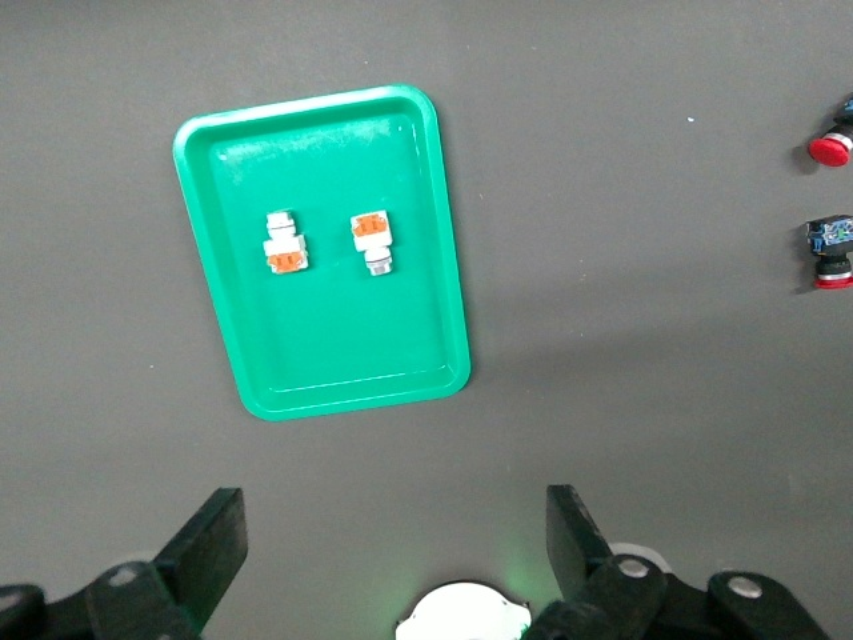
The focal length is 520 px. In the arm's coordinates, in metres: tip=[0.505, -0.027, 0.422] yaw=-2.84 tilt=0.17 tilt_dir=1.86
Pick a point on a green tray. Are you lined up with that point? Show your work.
Green tray: at (324, 339)
Spot straight below the gripper: (421, 282)
Gap right in the image ≈ -0.113 m
Gap up in the image ≈ -0.064 m
Image right, in the arm's axes = (cos(yaw), sin(yaw)) = (cos(-2.84), sin(-2.84)) = (-0.955, -0.297)
Image up, in the arm's axes = (-sin(yaw), cos(yaw)) = (0.297, -0.955)
Move = gap right × image right + gap up × image up = -0.113 × (-0.955, -0.297) + (-0.064) × (0.297, -0.955) = (0.089, 0.095) m
New position = tip + move = (0.505, -0.027) + (0.089, 0.095) = (0.594, 0.068) m
Distance to move = √(0.089² + 0.095²) = 0.130 m
Lined up (within 0.02 m)? 0.130 ≥ 0.02, so no
